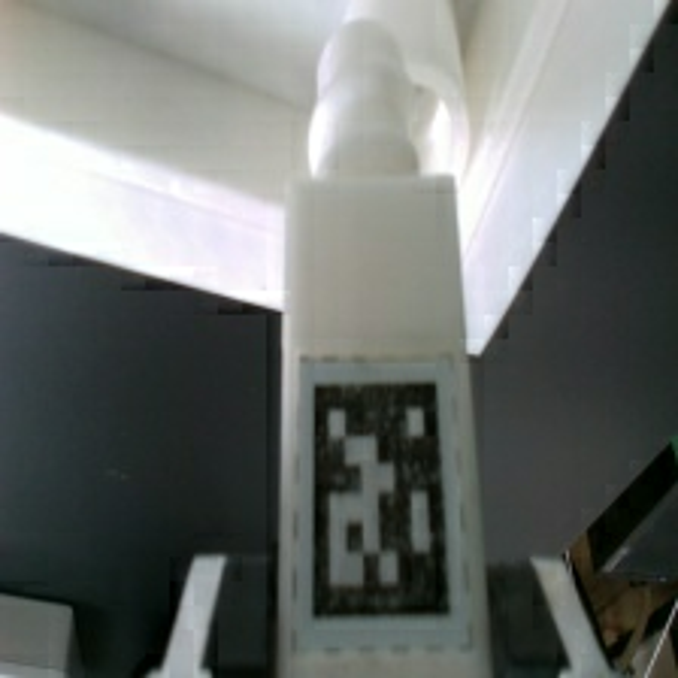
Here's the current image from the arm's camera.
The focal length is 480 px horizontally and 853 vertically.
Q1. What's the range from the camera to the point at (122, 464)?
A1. Maybe 25.9 cm.

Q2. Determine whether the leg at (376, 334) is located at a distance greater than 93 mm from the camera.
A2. No.

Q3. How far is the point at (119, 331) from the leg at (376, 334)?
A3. Roughly 16.6 cm in a straight line.

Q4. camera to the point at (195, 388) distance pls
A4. That's 22.5 cm.

